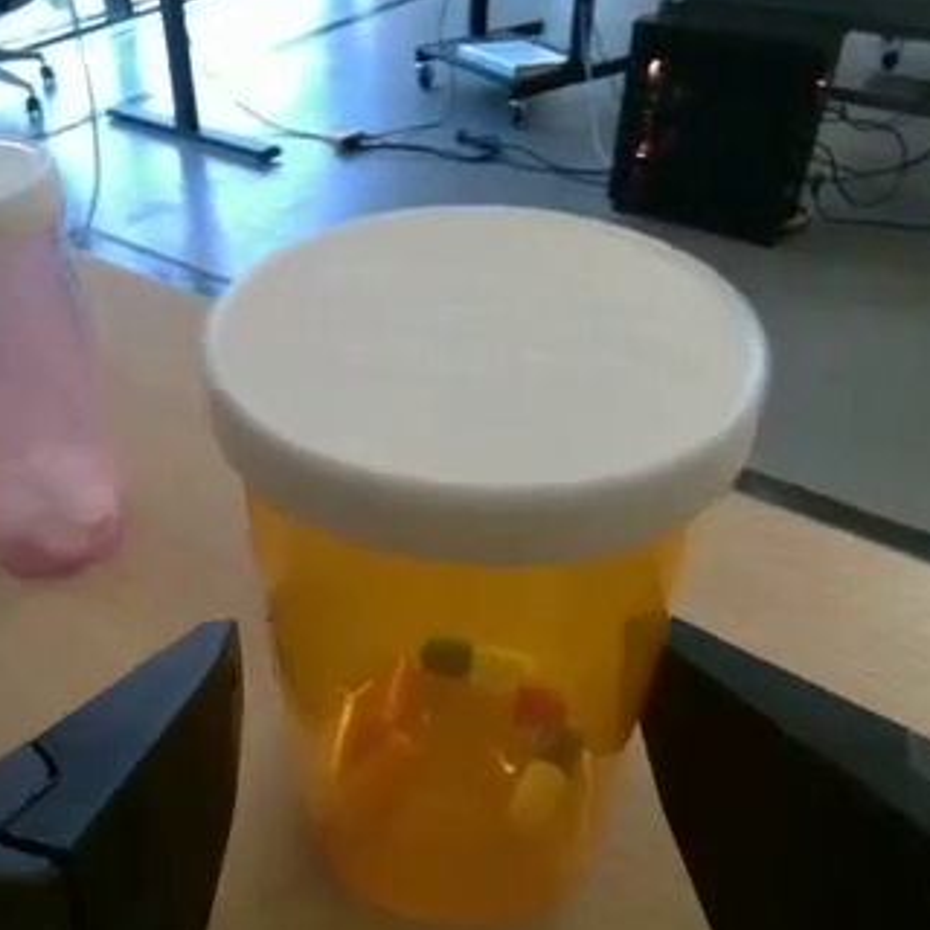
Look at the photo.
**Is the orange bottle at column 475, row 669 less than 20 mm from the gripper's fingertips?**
no

